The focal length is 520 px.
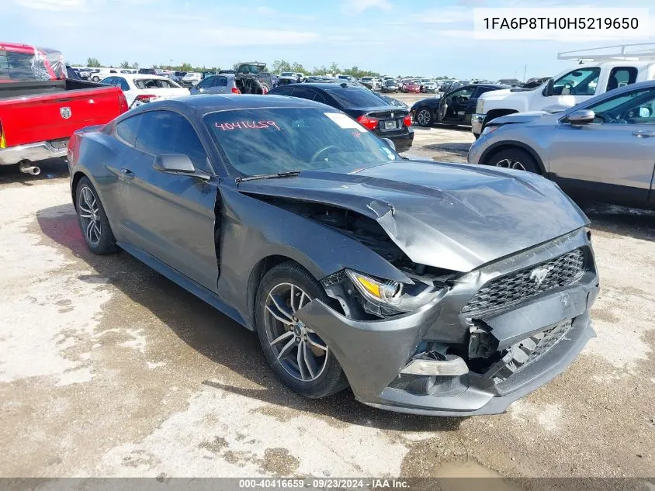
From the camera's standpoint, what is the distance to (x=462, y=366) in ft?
8.11

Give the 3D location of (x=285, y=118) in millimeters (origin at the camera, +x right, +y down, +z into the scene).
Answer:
(-324, -978, 4016)

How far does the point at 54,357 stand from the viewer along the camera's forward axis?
3.43m

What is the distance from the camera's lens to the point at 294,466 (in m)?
2.50

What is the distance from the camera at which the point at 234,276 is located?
327cm

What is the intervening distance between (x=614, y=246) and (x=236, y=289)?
445 centimetres

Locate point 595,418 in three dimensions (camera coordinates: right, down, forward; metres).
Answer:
(1.47, 0.95, 2.86)

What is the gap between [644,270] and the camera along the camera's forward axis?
5.01m

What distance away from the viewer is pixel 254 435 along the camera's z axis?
2.70 meters

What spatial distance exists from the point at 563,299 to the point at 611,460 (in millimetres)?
803

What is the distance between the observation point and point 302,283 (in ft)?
8.96

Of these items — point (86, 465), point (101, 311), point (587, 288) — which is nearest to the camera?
point (86, 465)

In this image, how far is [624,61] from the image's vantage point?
1035cm

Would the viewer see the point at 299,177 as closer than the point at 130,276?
Yes

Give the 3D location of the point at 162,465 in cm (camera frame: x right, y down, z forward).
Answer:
(-79, 105, 250)

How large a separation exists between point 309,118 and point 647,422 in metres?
3.02

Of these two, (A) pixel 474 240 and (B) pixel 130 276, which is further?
(B) pixel 130 276

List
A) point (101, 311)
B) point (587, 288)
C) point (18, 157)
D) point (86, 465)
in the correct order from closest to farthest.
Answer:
point (86, 465) < point (587, 288) < point (101, 311) < point (18, 157)

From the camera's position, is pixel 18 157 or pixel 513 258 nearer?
pixel 513 258

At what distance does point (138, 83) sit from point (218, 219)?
12.2 metres

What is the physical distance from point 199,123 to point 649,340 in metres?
3.55

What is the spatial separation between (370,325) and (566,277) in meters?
1.30

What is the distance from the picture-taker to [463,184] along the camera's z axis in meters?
3.20
